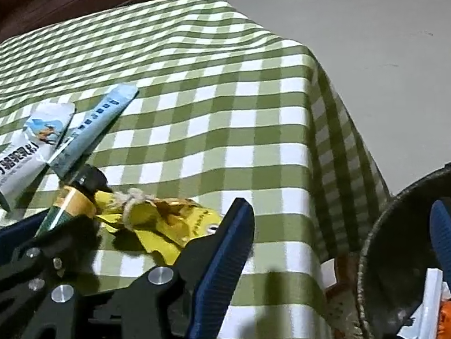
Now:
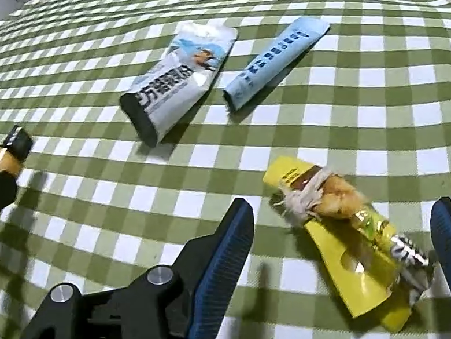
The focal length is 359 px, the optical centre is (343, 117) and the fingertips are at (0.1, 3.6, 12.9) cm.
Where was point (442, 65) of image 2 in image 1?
[217, 112]
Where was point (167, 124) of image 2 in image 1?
[15, 193]
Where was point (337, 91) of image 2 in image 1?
[131, 152]
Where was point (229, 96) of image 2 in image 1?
[52, 167]
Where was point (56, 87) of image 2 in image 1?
out of view
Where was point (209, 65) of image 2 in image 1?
[48, 140]
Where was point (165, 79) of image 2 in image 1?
[12, 157]
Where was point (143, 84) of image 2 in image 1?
out of view
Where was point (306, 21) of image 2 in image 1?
[120, 89]
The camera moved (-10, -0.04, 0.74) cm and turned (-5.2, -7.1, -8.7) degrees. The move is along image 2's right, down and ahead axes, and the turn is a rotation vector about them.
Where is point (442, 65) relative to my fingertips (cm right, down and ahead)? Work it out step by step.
Match in image 1: (217, 112)
Lens distortion: small
Corrected for the turn = (217, 112) rotated by (5.2, 7.1, 8.7) degrees = (269, 65)
Parallax in x = 269 - 442 = -173 px
Pixels from centre = 269 - 343 = -74 px
Depth = (focal length · move right - pixels from centre · move ahead) / parallax = (359 · (-10) - (-74) · 0.74) / (-173) = (-3590 - (-54.76)) / (-173) = -3535.24 / (-173) = 20.4 cm
Right of the camera ≈ 5.8 cm
Down from the camera ≈ -3.1 cm
From the fingertips = (right, down, depth) - fingertips = (5.8, -3.1, 20.4) - (0.1, 3.6, 12.9) = (5.7, -6.7, 7.5) cm
Between the fingers? no
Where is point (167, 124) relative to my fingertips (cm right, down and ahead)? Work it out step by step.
Match in image 1: (15, 193)
Lens distortion: too large to triangulate
Estimated depth ≈ 16.9 cm
Right of the camera ≈ -9.0 cm
Down from the camera ≈ 0.4 cm
From the fingertips = (right, down, depth) - fingertips = (-9.0, 0.4, 16.9) - (0.1, 3.6, 12.9) = (-9.1, -3.2, 4.0) cm
Between the fingers? no
